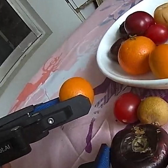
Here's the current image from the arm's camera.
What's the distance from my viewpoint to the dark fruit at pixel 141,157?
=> 10.2 centimeters
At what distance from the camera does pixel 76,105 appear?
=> 16.0 centimeters
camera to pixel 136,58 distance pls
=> 18.3 centimeters
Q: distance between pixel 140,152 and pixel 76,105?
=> 7.3 centimeters
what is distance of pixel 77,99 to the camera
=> 16.1 centimeters
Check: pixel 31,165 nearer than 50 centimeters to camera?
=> yes
